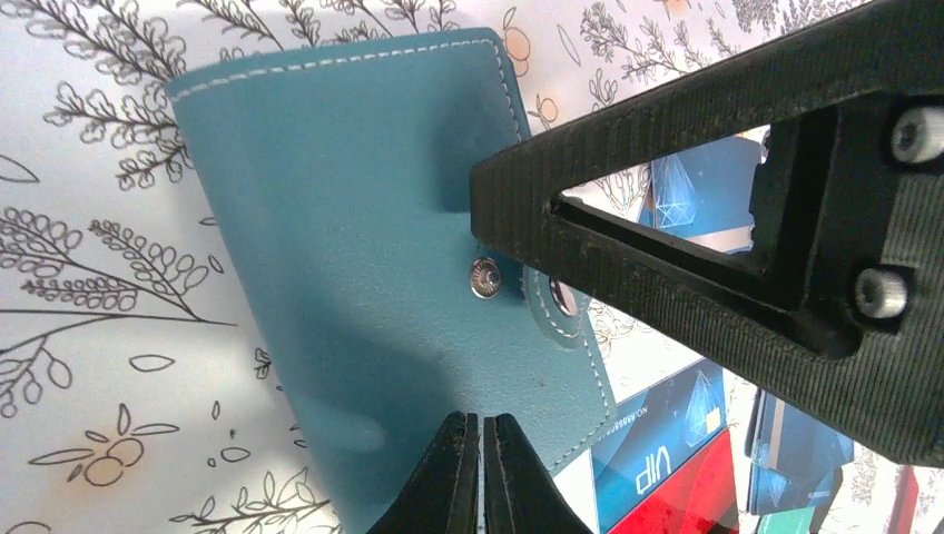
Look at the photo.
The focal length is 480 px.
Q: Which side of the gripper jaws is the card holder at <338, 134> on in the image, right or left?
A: left
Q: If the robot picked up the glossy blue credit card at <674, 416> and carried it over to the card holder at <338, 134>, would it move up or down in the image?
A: up
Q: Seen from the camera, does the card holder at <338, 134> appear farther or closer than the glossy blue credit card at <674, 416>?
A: closer
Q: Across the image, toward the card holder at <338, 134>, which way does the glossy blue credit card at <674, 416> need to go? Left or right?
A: left
